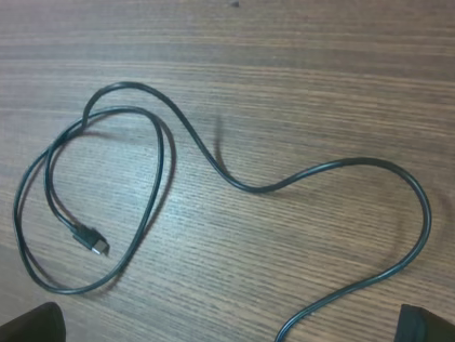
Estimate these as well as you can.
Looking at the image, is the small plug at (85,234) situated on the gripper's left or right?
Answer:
left
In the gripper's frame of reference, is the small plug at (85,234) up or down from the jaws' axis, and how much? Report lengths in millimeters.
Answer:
down 51 mm
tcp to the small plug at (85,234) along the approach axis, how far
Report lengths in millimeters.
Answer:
129 mm
